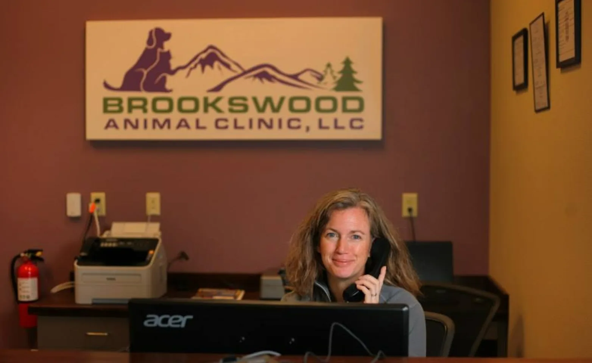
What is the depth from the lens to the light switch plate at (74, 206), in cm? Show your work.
Edge pixels: (73, 192), (74, 217)
Real span across the view: about 13.4 cm
Span in pixels = sqrt((74 - 73)^2 + (217 - 192)^2) = 25 px
Focal length: about 600 px
Distance from the camera = focal length * real span / span in pixels = 600 * 13.4 / 25 = 321.6 cm
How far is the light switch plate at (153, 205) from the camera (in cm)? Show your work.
Edge pixels: (153, 191), (153, 215)
Real span across the view: about 12.6 cm
Span in pixels = 215 - 191 = 24 px
Distance from the camera = focal length * real span / span in pixels = 600 * 12.6 / 24 = 315.0 cm
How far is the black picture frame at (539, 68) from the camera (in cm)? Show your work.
Edge pixels: (537, 16), (542, 111)
Real span across the view: about 33.6 cm
Span in pixels = sqrt((542 - 537)^2 + (111 - 16)^2) = 95 px
Distance from the camera = focal length * real span / span in pixels = 600 * 33.6 / 95 = 212.2 cm
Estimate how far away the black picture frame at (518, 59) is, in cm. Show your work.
Edge pixels: (520, 30), (519, 91)
Real span across the view: about 24.3 cm
Span in pixels = sqrt((520 - 519)^2 + (91 - 30)^2) = 61 px
Distance from the camera = focal length * real span / span in pixels = 600 * 24.3 / 61 = 239.0 cm
